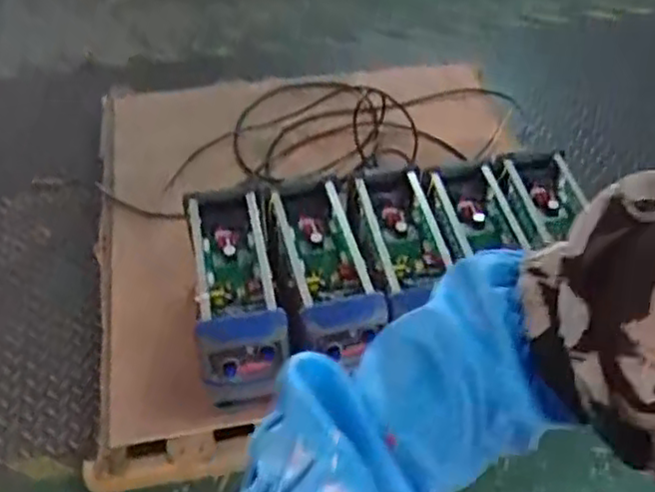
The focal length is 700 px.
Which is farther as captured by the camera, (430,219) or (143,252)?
(143,252)

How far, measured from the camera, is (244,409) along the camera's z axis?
136.5 cm

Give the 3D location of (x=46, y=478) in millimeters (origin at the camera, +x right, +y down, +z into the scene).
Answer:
(-561, 464, 1428)

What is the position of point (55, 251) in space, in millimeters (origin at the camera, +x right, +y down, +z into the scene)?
(-724, 15, 1904)

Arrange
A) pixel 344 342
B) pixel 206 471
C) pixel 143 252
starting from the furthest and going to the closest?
1. pixel 143 252
2. pixel 206 471
3. pixel 344 342

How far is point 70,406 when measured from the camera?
1521 mm

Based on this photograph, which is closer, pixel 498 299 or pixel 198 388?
pixel 498 299

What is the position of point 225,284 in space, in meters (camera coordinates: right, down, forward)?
(-0.195, 0.074, 1.356)

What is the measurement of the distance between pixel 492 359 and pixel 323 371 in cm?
8.1

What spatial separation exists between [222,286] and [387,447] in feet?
3.449

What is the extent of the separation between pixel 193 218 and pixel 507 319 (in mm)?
1217

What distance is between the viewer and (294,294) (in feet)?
4.351

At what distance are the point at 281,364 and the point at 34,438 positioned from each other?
24.37 inches

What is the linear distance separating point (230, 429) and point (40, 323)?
0.619 meters

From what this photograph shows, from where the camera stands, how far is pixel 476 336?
32.5 centimetres

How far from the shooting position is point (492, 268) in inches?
13.35

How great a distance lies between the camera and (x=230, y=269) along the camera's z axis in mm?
1378

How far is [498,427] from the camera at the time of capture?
32.9 centimetres

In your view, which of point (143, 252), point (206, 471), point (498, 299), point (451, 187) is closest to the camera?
point (498, 299)

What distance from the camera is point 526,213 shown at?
5.076 feet

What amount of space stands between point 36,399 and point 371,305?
2.679 ft

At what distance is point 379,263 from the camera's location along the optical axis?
4.627 feet

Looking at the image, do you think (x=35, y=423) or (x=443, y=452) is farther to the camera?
(x=35, y=423)
